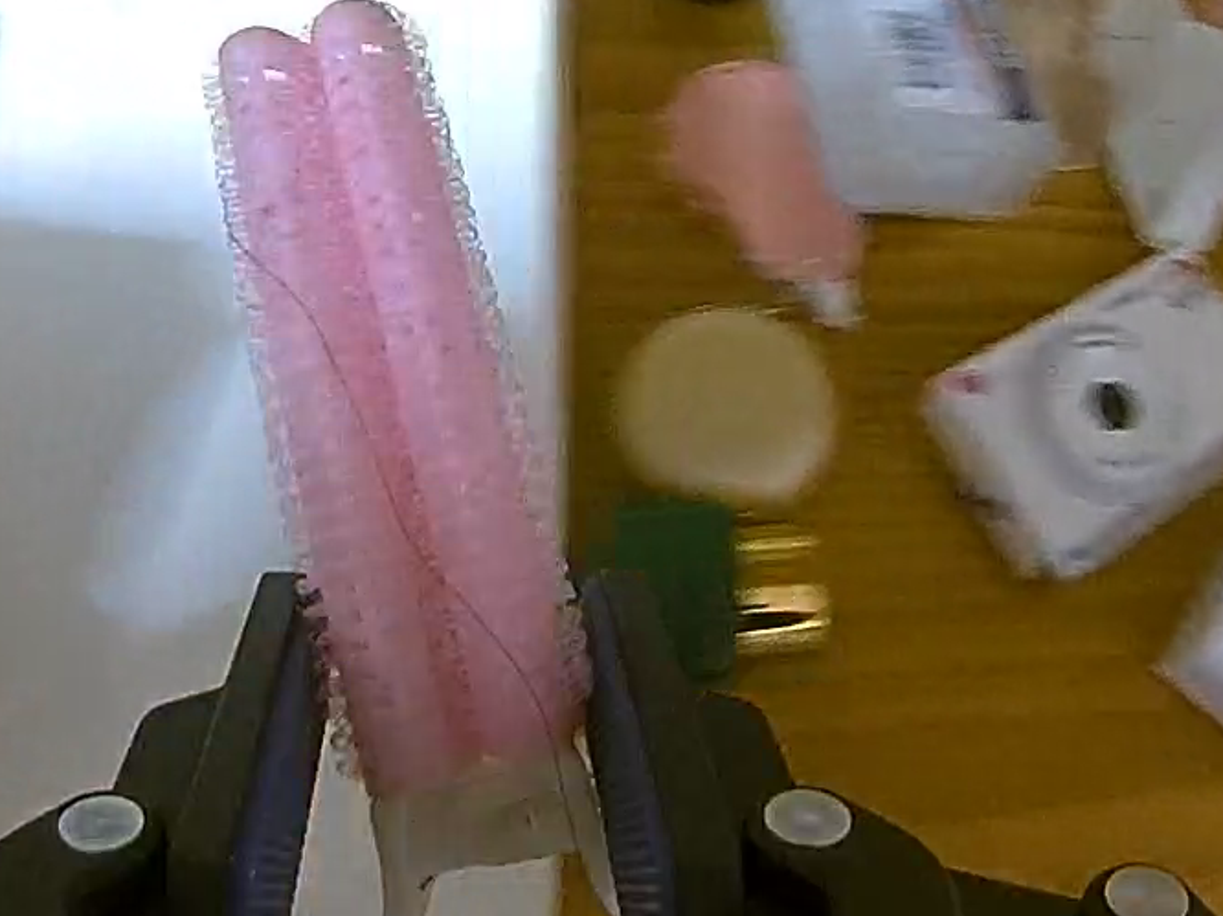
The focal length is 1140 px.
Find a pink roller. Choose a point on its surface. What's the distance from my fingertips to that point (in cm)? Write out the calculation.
Where the fingertips would meet: pixel (468, 627), depth ≈ 12.9 cm
Pink roller: pixel (393, 421), depth ≈ 11.4 cm
Ahead = object depth - fingertip depth = 11.4 - 12.9 = -1.5 cm
Right of the fingertips ≈ -0.8 cm
Down from the fingertips ≈ -2.6 cm
Total distance = sqrt(ahead^2 + right^2 + down^2) = sqrt((-1.5)^2 + (-0.8)^2 + (-2.6)^2) = 3.1 cm
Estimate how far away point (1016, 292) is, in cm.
27.8
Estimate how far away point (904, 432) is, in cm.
26.8
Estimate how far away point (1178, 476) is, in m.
0.225
